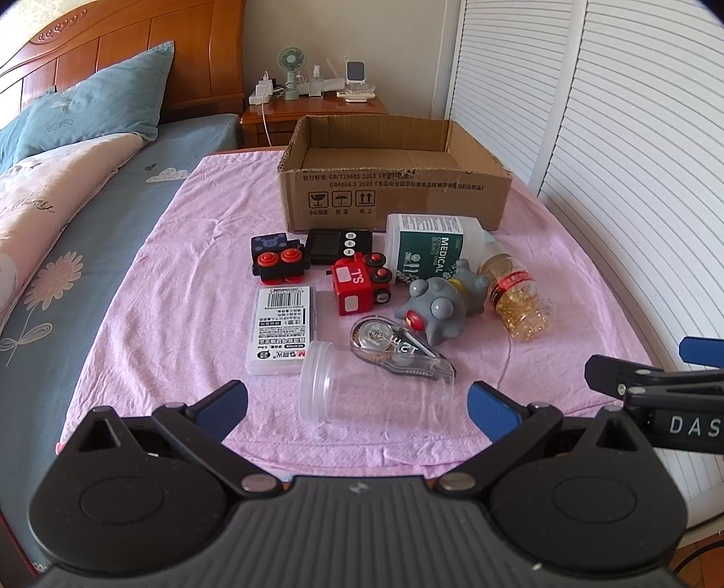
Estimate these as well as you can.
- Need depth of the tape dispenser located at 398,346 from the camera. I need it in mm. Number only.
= 252
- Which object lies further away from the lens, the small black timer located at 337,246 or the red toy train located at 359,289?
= small black timer
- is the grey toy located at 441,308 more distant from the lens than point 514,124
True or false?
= false
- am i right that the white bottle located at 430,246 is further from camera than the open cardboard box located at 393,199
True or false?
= false
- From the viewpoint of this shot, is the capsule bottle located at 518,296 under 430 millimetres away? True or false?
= true
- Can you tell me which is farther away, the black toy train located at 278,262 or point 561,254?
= point 561,254
